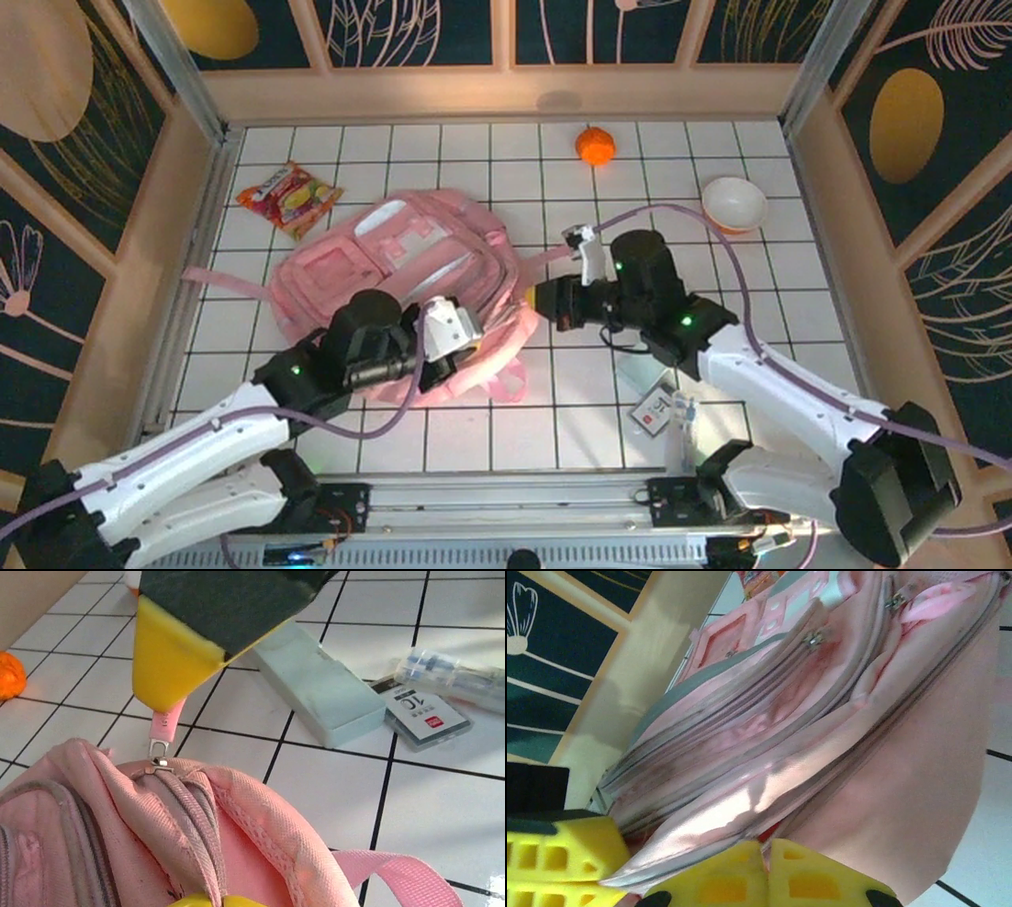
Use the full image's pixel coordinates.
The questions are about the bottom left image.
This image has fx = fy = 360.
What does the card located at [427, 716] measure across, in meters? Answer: roughly 0.070 meters
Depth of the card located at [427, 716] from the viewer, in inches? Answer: roughly 12.9 inches
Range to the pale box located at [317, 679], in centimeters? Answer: roughly 36.4 centimeters
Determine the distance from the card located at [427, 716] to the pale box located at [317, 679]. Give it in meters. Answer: roughly 0.106 meters
